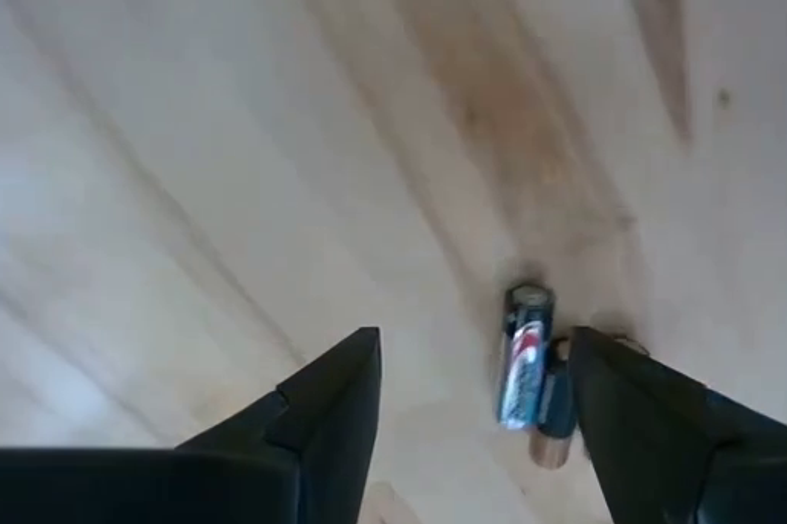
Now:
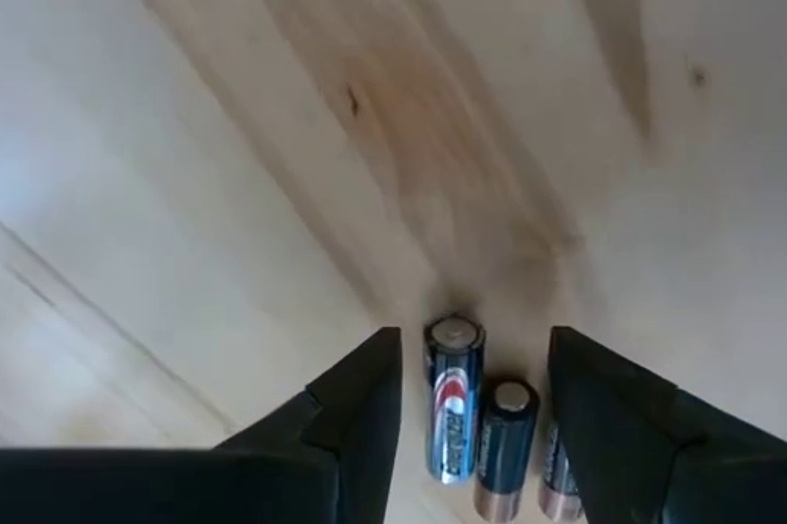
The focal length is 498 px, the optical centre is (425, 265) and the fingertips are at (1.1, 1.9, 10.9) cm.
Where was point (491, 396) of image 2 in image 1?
[554, 352]
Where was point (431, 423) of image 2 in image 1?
[504, 372]
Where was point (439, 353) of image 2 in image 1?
[521, 309]
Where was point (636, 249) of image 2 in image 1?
[675, 230]
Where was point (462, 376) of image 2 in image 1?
[539, 329]
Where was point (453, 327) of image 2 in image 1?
[529, 291]
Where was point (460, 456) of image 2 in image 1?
[527, 402]
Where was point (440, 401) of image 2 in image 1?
[518, 350]
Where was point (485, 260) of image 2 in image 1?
[558, 236]
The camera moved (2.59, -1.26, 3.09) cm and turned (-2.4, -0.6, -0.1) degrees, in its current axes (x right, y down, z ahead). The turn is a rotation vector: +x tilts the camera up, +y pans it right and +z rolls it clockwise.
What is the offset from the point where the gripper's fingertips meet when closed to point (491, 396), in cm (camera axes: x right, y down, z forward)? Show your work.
Same point in image 1: (554, 352)
Lens distortion: small
With the camera's turn undone = (554, 352) rotated by (2.4, 0.6, 0.1) degrees = (559, 331)
Disparity in x = 559 - 491 = 68 px
Pixels from centre = 559 - 425 = 134 px
Depth = (focal length × move right - pixels from centre × move ahead) / disparity = (498 × 2.59 - 134 × 3.09) / 68 = (1289.82 - 414.06) / 68 = 875.76 / 68 = 12.9 cm
Right of the camera = (x - centre x) × depth / focal length = (491 - 425) × 12.9 / 498 = 1.7 cm
Down from the camera = (y - centre y) × depth / focal length = (396 - 265) × 12.9 / 498 = 3.4 cm
From the fingertips = (right, down, depth) - fingertips = (1.7, 3.4, 12.9) - (1.1, 1.9, 10.9) = (0.6, 1.5, 2.0) cm
Would the fingertips close on that exact spot? no
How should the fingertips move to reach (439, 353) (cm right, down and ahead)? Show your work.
Same point in image 1: (521, 309)
Lens distortion: small
With the camera's turn undone = (521, 309) rotated by (2.4, 0.6, 0.1) degrees = (526, 288)
Disparity in x = 526 - 439 = 87 px
Pixels from centre = 526 - 425 = 101 px
Depth = (focal length × move right - pixels from centre × move ahead) / disparity = (498 × 2.59 - 101 × 3.09) / 87 = (1289.82 - 312.09) / 87 = 977.73 / 87 = 11.2 cm
Right of the camera = (x - centre x) × depth / focal length = (439 - 425) × 11.2 / 498 = 0.3 cm
Down from the camera = (y - centre y) × depth / focal length = (353 - 265) × 11.2 / 498 = 2.0 cm
From the fingertips = (right, down, depth) - fingertips = (0.3, 2.0, 11.2) - (1.1, 1.9, 10.9) = (-0.8, 0.1, 0.3) cm
Would the fingertips close on that exact spot? yes
